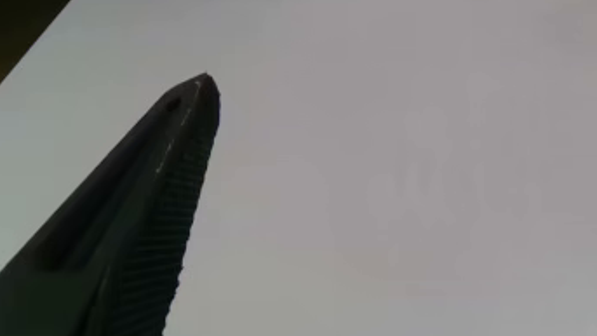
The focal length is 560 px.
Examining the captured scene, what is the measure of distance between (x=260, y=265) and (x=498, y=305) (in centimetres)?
11.2

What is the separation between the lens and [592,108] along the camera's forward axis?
321 millimetres

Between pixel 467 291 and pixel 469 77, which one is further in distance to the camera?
pixel 469 77

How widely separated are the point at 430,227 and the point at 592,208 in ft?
0.275

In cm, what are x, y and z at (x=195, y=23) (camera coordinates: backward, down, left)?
(-44.9, -11.4, 7.9)

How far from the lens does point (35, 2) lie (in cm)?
219.0

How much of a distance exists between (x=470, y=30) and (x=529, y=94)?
0.084 metres

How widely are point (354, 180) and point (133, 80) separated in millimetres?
185

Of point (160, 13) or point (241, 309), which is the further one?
point (160, 13)

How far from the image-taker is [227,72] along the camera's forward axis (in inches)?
15.59

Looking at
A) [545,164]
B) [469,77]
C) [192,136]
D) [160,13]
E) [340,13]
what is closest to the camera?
[192,136]

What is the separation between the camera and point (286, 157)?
32.9cm

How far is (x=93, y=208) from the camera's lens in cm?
8.6

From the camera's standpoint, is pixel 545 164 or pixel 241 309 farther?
pixel 545 164

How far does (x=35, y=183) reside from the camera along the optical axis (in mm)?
341

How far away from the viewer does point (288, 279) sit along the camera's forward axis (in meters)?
0.270

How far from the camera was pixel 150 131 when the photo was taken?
0.098 metres

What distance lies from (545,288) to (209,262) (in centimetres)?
15.7

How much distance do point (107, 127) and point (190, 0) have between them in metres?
0.159

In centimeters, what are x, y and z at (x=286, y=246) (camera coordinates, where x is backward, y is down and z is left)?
(-28.4, 3.8, 0.5)

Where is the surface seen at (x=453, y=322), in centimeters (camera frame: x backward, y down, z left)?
(-24.1, 6.6, -6.7)

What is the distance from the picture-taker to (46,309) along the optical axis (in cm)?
7.2

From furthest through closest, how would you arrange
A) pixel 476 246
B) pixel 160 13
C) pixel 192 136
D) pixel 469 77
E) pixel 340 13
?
pixel 160 13 → pixel 340 13 → pixel 469 77 → pixel 476 246 → pixel 192 136
